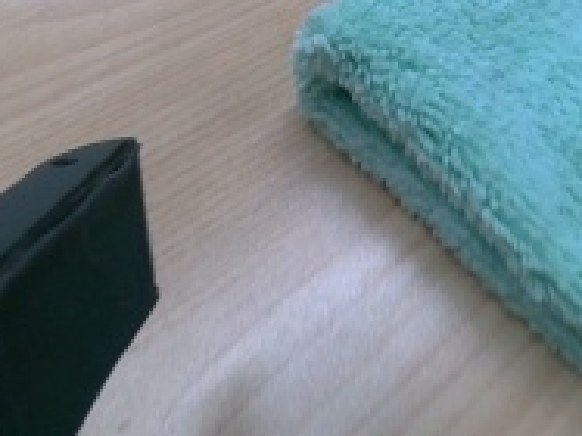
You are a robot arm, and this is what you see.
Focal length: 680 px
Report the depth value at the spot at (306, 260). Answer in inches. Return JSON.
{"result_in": 6.1}
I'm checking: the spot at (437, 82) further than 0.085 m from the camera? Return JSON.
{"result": true}
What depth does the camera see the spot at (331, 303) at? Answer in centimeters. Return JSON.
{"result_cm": 15.0}
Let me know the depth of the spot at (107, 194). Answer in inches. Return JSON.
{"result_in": 3.4}
